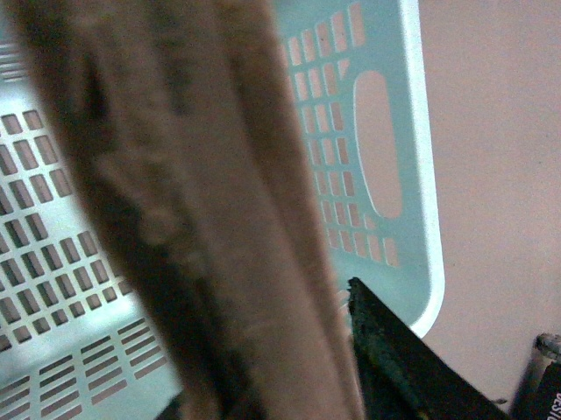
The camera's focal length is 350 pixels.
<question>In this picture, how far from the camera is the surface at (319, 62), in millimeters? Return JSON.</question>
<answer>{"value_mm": 251}</answer>
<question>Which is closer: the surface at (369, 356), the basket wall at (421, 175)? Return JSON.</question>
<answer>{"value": "surface at (369, 356)"}</answer>
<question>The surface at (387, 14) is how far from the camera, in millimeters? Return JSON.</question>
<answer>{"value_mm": 206}</answer>
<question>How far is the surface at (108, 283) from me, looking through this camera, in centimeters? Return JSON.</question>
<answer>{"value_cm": 30.1}</answer>
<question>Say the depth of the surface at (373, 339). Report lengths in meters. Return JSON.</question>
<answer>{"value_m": 0.078}</answer>
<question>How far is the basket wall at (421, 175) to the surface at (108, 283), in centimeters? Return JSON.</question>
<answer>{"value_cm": 26.6}</answer>
